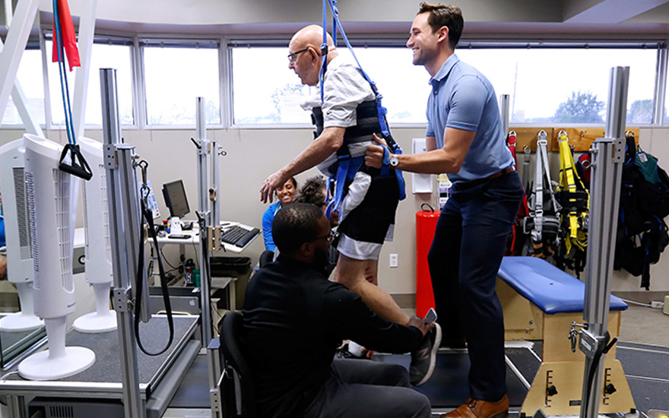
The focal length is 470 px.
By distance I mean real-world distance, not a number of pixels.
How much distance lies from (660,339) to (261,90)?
154 inches

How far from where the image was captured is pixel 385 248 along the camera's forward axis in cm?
435

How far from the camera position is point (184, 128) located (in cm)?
426

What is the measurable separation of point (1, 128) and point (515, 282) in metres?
2.90

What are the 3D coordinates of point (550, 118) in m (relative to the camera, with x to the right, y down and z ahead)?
(2.08, -0.87, 4.52)

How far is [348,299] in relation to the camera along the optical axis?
145 cm

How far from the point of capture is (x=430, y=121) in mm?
2234

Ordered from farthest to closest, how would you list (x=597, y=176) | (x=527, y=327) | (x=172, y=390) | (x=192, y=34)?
(x=192, y=34) → (x=527, y=327) → (x=172, y=390) → (x=597, y=176)

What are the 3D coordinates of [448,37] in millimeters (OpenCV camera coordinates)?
(500, -754, 2070)

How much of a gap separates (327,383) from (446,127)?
1050 millimetres

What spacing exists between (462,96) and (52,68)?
12.2 ft

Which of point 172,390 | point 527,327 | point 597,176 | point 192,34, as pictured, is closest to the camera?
point 597,176

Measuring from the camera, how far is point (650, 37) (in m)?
4.33

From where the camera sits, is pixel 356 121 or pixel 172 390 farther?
pixel 172 390

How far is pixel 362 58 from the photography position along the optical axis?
4.37 m

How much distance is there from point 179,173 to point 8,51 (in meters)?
2.14

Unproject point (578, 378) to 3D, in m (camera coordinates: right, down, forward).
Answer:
(1.12, 0.78, 2.16)

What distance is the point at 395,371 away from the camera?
1.84 metres

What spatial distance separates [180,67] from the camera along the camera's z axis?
14.2 ft

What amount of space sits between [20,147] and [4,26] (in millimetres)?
813

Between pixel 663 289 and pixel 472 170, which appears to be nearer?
pixel 472 170

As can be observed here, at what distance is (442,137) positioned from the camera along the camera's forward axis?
2125 millimetres

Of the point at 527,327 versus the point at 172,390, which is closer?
the point at 172,390
